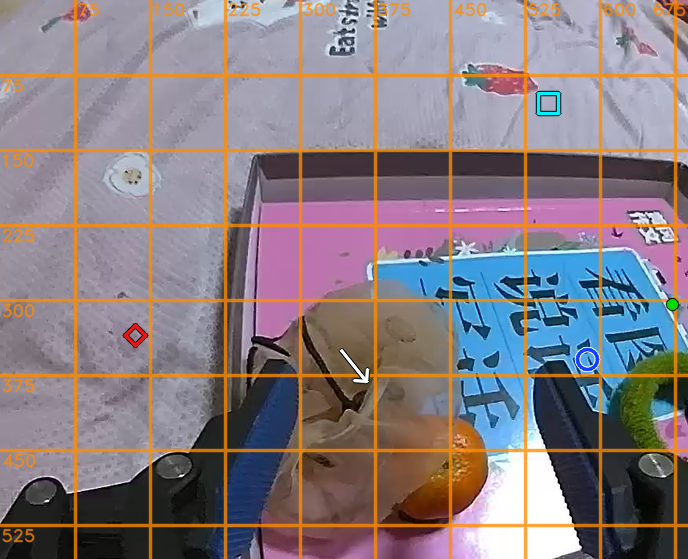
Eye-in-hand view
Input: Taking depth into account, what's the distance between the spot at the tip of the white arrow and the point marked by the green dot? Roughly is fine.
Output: Approximately 8 inches
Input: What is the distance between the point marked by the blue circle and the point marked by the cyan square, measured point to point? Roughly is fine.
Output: Approximately 10 inches
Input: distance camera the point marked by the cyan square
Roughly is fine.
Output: Approximately 15 inches
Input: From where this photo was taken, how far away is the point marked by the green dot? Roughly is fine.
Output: Approximately 9 inches
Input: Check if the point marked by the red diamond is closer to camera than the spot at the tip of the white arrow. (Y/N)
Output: N
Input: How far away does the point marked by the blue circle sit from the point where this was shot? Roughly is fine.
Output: Approximately 8 inches
